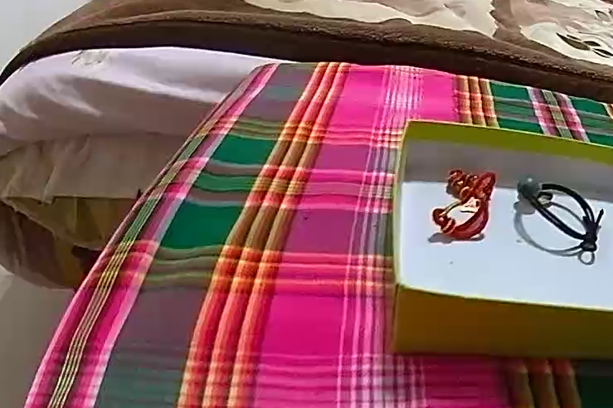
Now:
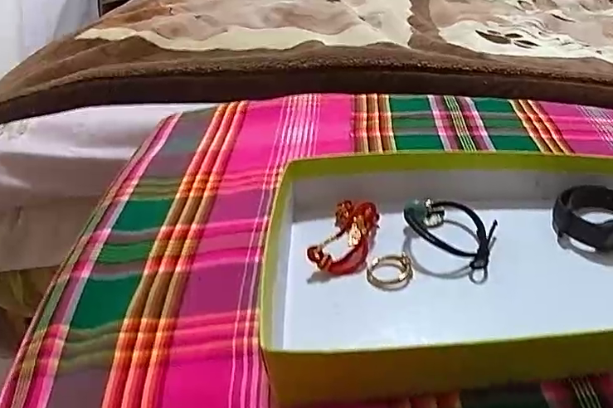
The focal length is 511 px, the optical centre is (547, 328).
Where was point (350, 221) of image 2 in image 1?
[464, 188]
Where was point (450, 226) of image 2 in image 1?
[558, 209]
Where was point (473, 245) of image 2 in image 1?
[581, 229]
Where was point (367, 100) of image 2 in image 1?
[468, 81]
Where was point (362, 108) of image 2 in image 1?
[464, 87]
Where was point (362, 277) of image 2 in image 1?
[481, 242]
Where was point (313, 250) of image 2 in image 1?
[438, 212]
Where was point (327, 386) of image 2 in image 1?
[453, 334]
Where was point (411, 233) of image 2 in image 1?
[524, 208]
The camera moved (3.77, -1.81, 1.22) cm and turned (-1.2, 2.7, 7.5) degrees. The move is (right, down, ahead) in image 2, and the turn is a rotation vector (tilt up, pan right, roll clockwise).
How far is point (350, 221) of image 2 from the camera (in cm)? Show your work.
In image 1: (464, 188)
Lens distortion: too large to triangulate
Estimated depth ≈ 26.2 cm
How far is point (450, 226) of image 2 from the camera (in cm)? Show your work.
In image 1: (558, 209)
Lens distortion: small
With the camera's turn undone = (558, 209) rotated by (1.2, -2.7, -7.5) degrees = (518, 199)
Shift in x = 518 − 450 = 68 px
Pixels from centre = 518 − 547 = -29 px
Depth = (focal length × move right − pixels from centre × move ahead) / shift = (511 × 3.77 − (-29) × 1.22) / 68 = (1926.47 − (-35.38)) / 68 = 1961.85 / 68 = 28.9 cm
